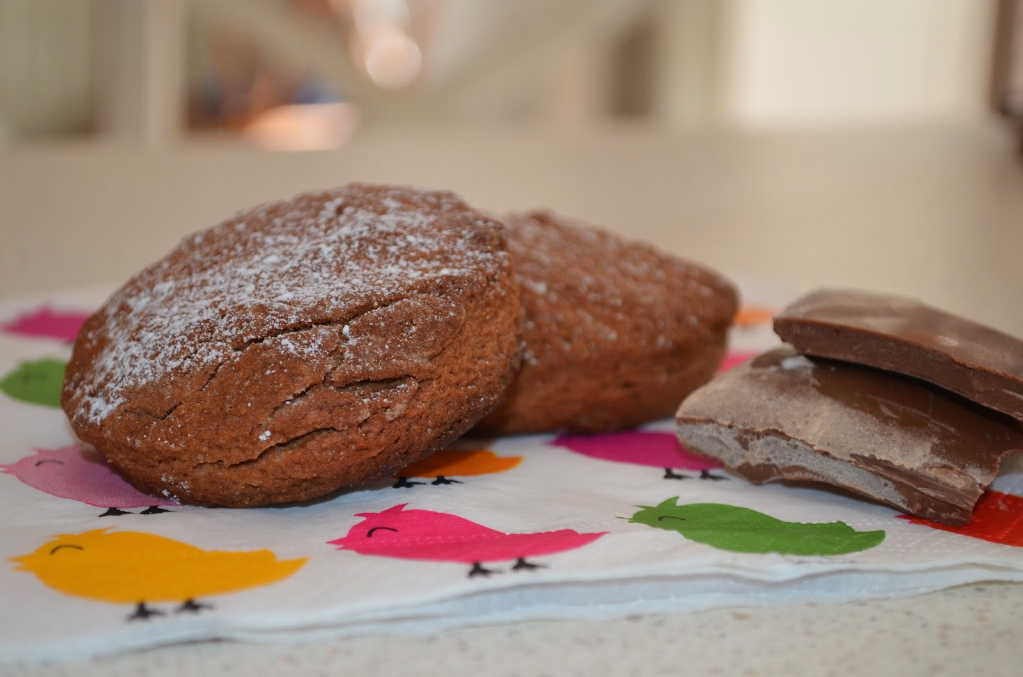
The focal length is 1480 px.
please estimate depth for the chocolate cookie at (299,347)
I need it in metres.
0.206
Compute the real length of the chocolate cookie at (299,347). I need it in metres.
0.066
